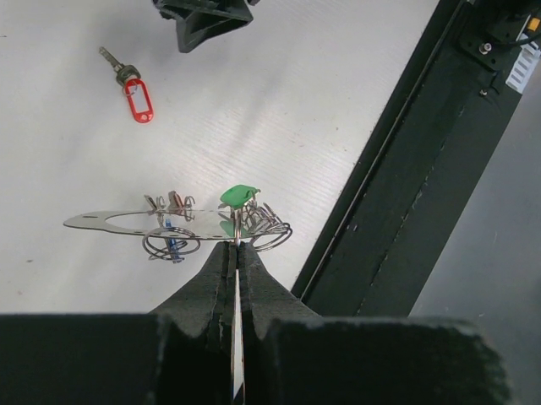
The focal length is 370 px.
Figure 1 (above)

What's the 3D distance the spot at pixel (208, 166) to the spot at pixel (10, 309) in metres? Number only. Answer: 0.260
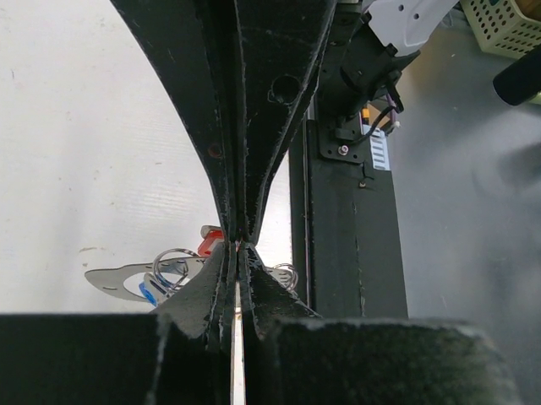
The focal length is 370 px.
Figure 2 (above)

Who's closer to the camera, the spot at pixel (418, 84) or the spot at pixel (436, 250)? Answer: spot at pixel (436, 250)
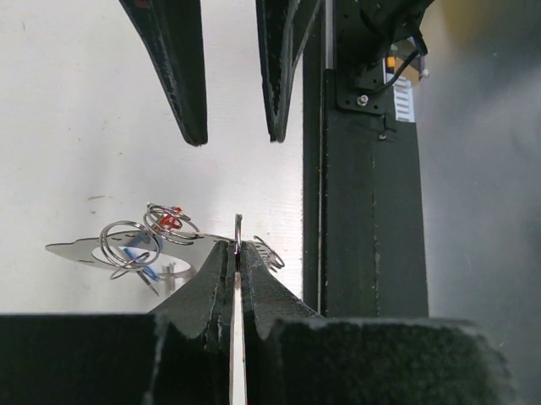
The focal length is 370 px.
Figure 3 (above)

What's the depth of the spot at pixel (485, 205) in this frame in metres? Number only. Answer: 0.507
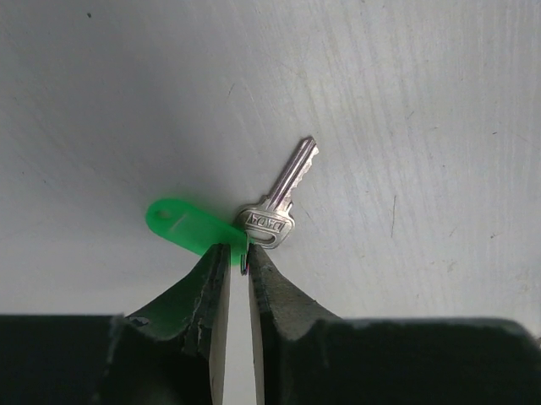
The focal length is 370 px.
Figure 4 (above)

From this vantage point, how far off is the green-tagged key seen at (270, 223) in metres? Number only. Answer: 0.150
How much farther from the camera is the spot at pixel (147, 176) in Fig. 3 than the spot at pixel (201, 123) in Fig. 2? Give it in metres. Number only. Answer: 0.285
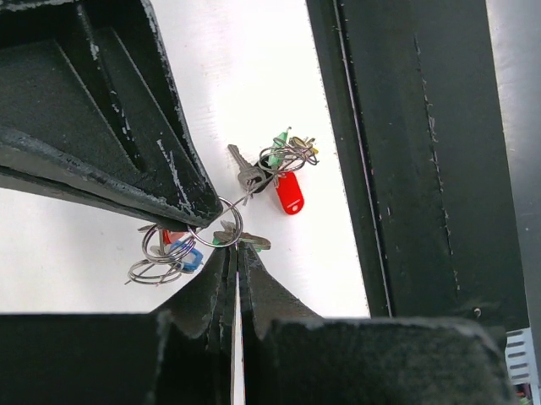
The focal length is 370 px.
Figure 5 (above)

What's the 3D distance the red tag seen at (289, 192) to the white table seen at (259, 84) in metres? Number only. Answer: 0.105
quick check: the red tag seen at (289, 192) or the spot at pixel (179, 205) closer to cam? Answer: spot at pixel (179, 205)
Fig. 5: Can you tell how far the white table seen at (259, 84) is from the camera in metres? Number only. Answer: 0.346
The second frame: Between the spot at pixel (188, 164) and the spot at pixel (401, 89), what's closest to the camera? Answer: spot at pixel (188, 164)
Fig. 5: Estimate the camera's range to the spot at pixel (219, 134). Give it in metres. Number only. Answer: 0.349
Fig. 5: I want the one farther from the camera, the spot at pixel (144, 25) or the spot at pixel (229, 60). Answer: spot at pixel (229, 60)
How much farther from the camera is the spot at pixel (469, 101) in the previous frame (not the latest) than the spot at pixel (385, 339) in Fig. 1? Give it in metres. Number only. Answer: 0.090
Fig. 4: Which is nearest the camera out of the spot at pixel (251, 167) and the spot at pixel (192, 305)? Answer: spot at pixel (192, 305)
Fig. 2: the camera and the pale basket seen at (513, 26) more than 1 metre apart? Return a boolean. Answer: false
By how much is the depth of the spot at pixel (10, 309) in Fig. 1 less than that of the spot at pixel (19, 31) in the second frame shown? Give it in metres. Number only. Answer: 0.065
